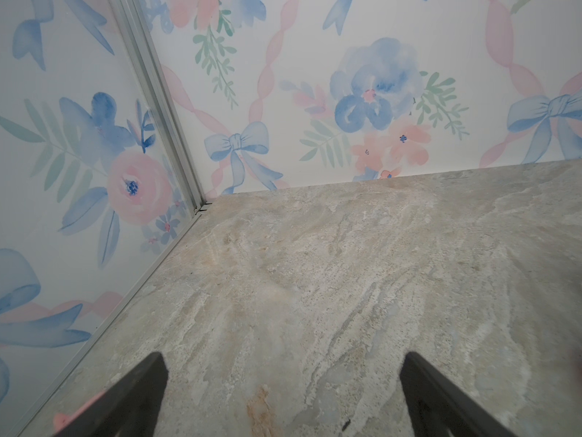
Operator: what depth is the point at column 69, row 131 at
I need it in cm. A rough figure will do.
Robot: From where the picture was taken, the point at column 69, row 131 is about 32 cm away.
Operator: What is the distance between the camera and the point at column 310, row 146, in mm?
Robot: The range from the camera to the point at column 310, row 146 is 504 mm.
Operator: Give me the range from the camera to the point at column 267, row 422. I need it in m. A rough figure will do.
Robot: From the viewpoint of this photo, the point at column 267, row 422 is 0.17 m away.
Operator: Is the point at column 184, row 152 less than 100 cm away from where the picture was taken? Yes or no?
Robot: Yes.
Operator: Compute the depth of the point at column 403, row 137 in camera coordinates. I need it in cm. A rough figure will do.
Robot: The distance between the lens and the point at column 403, row 137 is 47 cm.
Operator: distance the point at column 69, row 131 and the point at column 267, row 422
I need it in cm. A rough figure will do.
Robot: A straight line from the point at column 69, row 131 to the point at column 267, row 422 would be 40 cm long.
